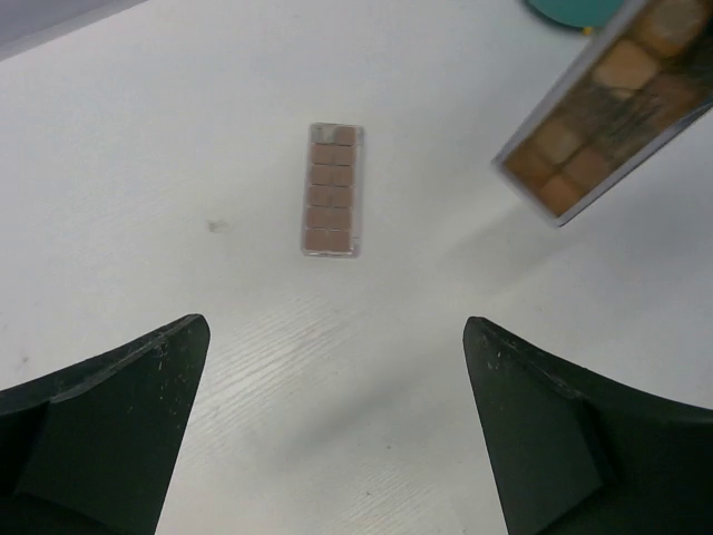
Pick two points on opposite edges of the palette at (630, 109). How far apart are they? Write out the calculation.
Real size ≈ 5.4 cm
Edge pixels: (574, 62), (668, 141)
Size in the image = sqrt((668 - 574)^2 + (141 - 62)^2) = 123 px
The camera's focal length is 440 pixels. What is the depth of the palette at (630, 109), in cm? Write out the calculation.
Distance from the camera = focal length * real size / size in the image = 440 * 5.4 / 123 = 19.3 cm
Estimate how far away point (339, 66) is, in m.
0.438
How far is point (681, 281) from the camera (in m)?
0.405
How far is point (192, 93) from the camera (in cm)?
42.3
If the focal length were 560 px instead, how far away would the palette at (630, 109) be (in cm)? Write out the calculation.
Distance from the camera = focal length * real size / size in the image = 560 * 5.4 / 123 = 24.6 cm
